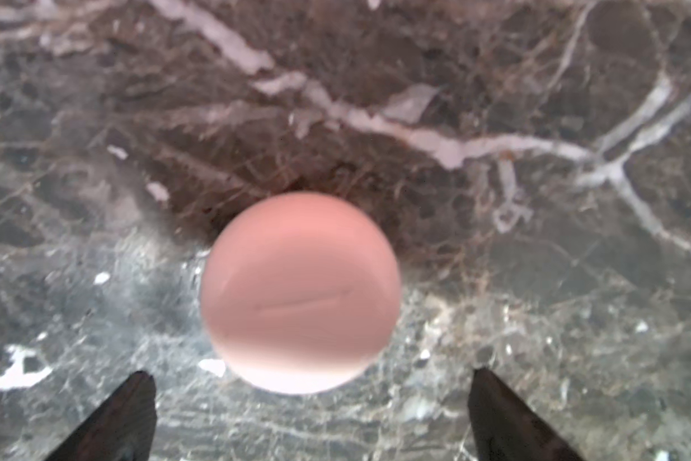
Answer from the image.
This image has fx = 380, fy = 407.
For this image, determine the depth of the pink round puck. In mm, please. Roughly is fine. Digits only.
84

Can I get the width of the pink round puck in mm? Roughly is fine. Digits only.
46

